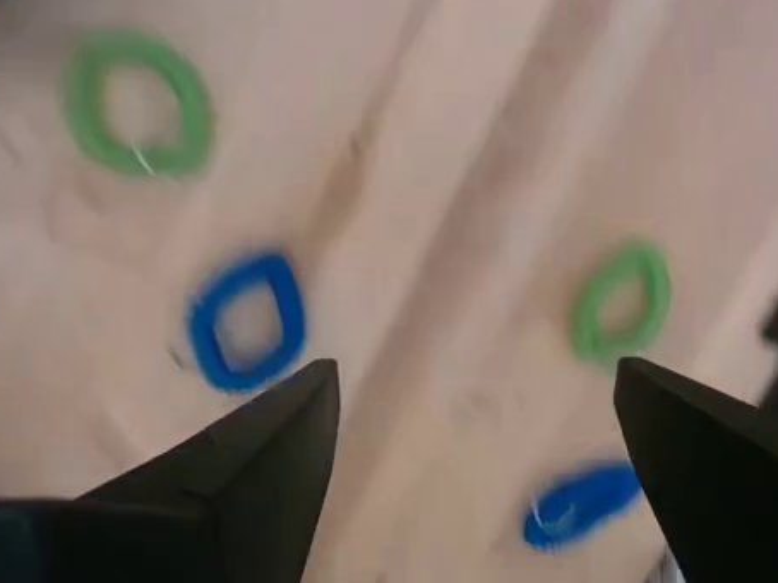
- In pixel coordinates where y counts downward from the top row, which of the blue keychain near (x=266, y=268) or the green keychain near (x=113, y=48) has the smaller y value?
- the green keychain
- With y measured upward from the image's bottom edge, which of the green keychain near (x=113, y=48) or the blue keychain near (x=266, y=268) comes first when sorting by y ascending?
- the blue keychain
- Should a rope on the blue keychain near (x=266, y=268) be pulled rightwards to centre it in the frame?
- yes
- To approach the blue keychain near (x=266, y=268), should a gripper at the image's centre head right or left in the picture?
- left
